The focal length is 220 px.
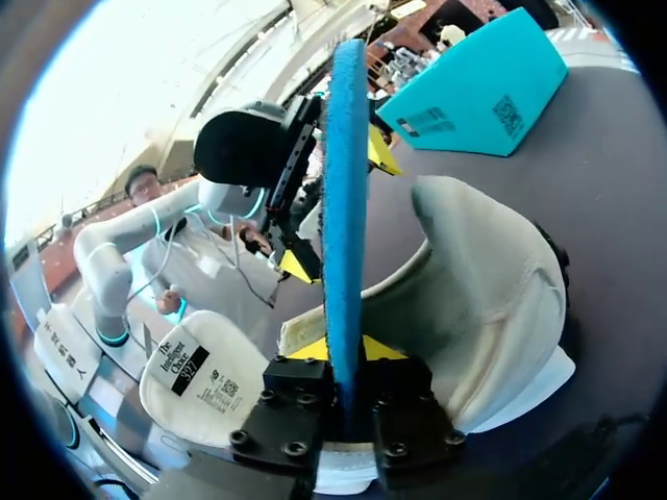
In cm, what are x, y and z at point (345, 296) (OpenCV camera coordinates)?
(-0.1, 1.2, 6.5)

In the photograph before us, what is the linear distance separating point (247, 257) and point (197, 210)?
1.380 feet

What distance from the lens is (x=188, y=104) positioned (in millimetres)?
3258

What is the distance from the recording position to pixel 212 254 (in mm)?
841

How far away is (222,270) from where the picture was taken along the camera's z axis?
2.785 ft

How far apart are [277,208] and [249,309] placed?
2.666 feet

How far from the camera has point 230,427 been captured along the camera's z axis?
0.301 ft

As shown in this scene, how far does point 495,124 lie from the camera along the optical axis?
178mm

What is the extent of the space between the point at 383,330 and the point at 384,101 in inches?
75.09

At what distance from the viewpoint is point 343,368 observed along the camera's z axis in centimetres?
7.2

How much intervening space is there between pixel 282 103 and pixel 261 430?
25.133 feet

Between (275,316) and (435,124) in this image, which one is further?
(275,316)

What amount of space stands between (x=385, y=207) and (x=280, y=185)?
0.938 ft

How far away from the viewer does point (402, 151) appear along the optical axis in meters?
0.588

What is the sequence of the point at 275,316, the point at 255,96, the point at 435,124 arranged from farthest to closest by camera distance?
the point at 255,96 > the point at 275,316 > the point at 435,124

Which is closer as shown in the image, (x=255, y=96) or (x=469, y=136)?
(x=469, y=136)

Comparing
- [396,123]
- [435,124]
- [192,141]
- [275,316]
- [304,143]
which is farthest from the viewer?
[192,141]

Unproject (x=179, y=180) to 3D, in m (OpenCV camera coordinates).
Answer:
(-3.855, -1.735, 3.717)

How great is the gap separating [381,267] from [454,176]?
0.573ft

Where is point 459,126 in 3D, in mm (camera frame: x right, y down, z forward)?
(155, -181, 239)

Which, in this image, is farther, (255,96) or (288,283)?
(255,96)

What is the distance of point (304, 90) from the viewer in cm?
542.8

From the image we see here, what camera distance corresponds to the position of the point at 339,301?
0.065 metres
